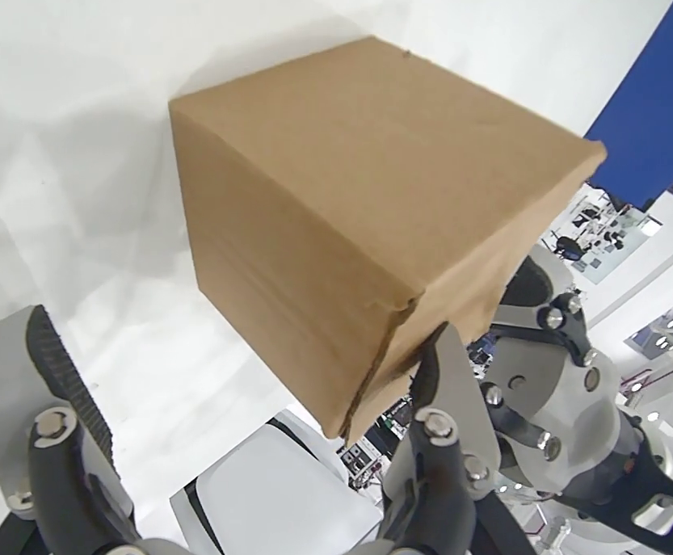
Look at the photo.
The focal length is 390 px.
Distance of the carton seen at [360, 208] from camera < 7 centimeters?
No.
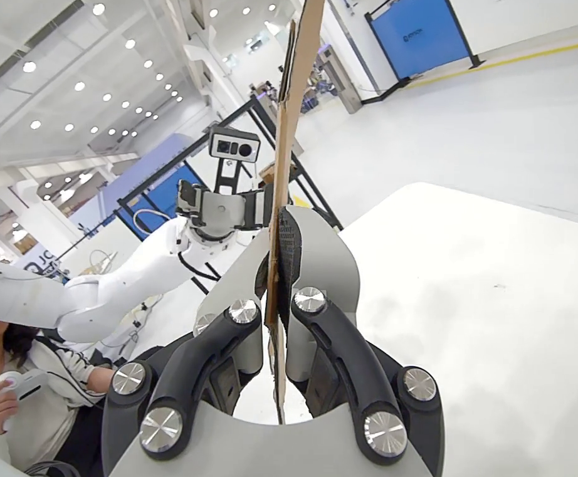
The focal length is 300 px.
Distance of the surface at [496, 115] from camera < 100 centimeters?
No.
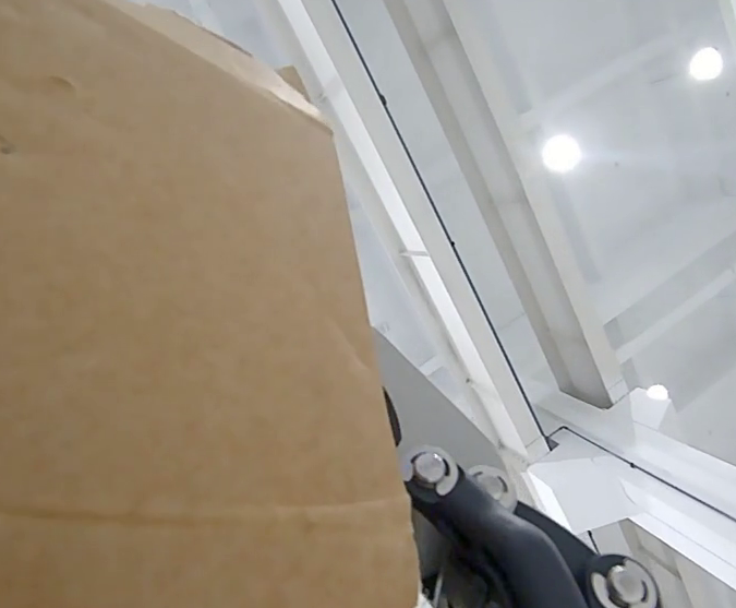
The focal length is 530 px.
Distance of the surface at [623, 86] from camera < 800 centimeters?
Yes.
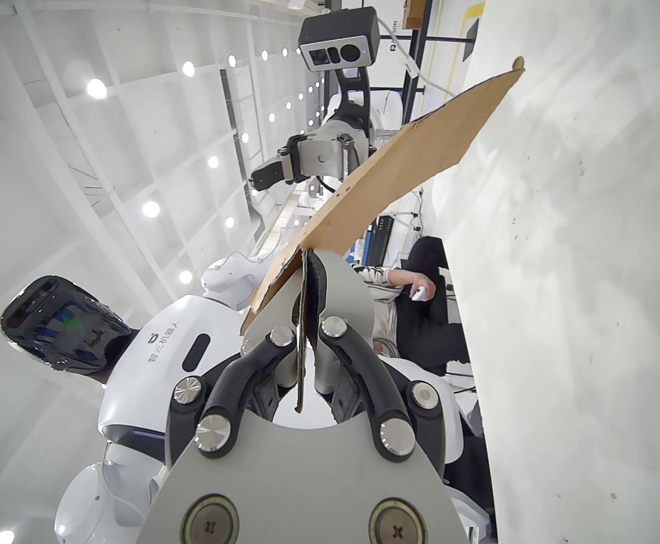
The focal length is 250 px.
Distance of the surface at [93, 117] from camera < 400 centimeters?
Yes.
